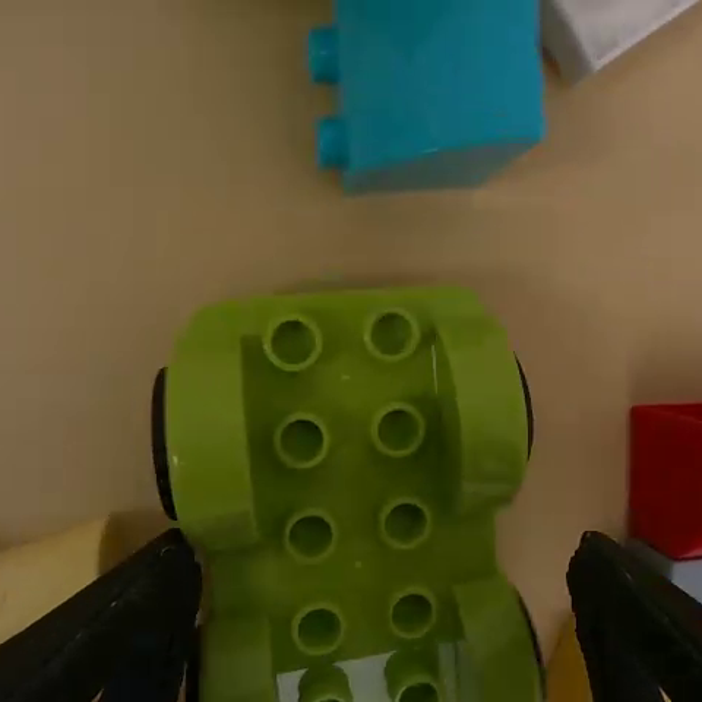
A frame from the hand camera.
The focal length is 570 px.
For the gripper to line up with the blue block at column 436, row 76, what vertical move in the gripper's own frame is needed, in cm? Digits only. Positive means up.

+7.3

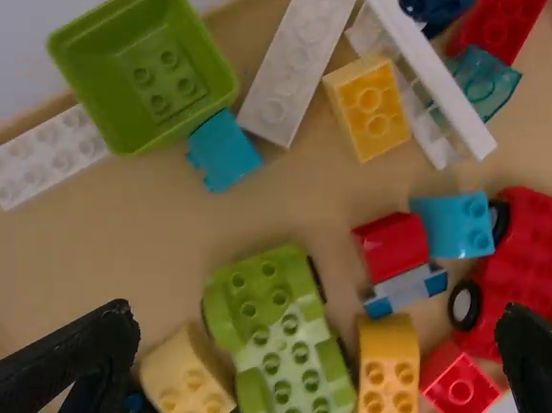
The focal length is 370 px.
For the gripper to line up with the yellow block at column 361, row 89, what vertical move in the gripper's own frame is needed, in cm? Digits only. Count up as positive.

+3.5

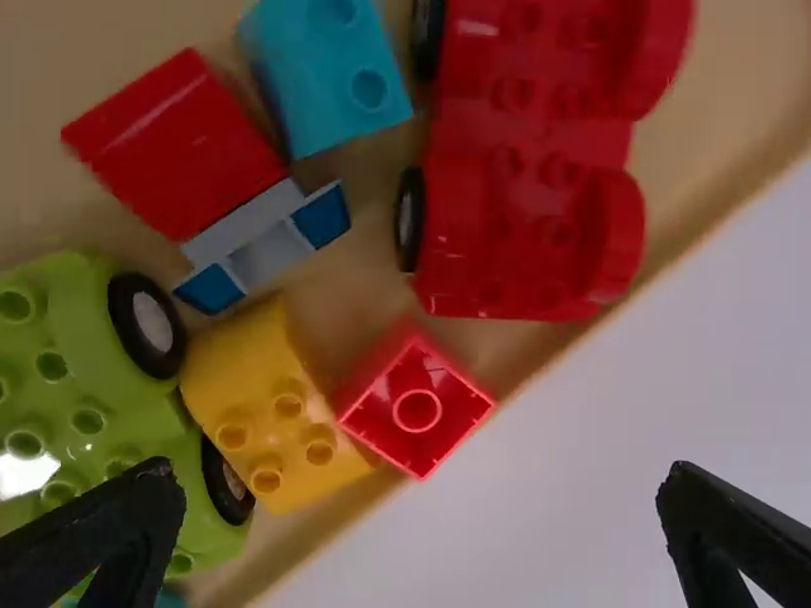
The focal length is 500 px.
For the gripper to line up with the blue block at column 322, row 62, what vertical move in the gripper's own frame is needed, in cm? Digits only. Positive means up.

+7.4

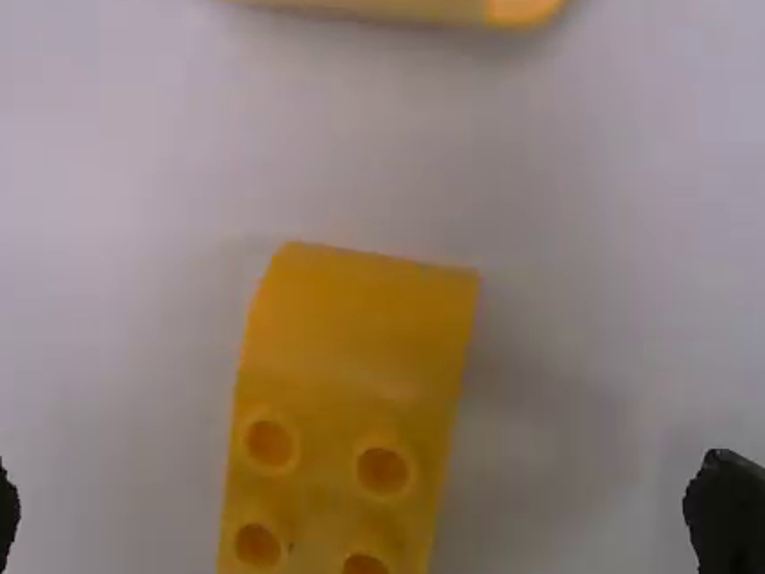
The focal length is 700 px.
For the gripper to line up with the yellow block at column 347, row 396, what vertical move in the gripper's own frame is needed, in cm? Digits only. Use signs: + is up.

+1.1

